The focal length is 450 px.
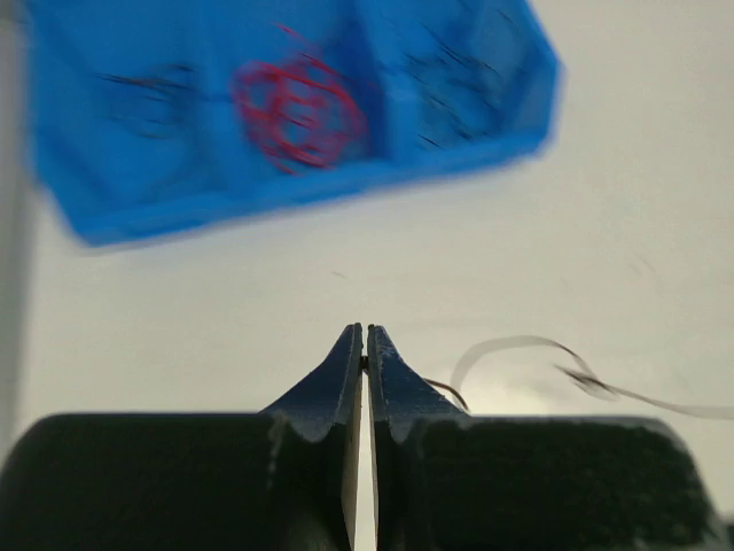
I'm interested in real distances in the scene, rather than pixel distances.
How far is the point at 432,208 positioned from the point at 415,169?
0.049m

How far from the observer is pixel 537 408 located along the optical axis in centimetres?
41.1

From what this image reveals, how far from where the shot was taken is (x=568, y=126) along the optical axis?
0.509 meters

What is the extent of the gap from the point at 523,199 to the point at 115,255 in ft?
1.395

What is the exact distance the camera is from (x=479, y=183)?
48.1 centimetres

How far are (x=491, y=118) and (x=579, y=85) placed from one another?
0.145 metres

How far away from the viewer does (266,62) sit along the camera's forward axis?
512 millimetres

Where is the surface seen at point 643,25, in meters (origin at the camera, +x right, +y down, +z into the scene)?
(0.364, -0.343, 0.571)

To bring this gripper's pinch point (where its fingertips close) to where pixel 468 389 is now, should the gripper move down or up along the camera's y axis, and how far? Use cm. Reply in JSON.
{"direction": "down", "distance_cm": 7.7}

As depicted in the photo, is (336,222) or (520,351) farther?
(336,222)

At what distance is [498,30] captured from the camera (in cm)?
43.0

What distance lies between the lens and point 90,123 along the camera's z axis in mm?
482

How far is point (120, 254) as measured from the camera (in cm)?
44.5

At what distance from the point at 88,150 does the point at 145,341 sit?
0.220m

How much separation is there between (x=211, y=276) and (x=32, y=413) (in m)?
0.196

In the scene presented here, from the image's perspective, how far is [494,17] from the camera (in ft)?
1.407

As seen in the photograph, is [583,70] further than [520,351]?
Yes

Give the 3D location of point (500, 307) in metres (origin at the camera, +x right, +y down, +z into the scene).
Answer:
(0.132, 0.019, 0.439)

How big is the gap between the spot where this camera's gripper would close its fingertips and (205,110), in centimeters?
30.1

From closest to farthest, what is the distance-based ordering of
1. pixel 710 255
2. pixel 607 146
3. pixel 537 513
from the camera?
pixel 537 513, pixel 710 255, pixel 607 146

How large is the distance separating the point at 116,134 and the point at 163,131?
50 millimetres

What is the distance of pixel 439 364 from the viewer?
1.380ft

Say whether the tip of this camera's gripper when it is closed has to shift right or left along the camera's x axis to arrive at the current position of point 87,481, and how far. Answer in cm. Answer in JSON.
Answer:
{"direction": "left", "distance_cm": 1.7}

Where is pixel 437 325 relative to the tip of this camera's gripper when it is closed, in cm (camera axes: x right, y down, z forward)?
(7.0, 1.9, 28.2)

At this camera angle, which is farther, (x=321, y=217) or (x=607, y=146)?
(x=607, y=146)

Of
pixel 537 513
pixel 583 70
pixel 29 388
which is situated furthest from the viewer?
pixel 583 70

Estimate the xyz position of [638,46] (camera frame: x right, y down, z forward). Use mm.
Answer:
(348, -308, 558)
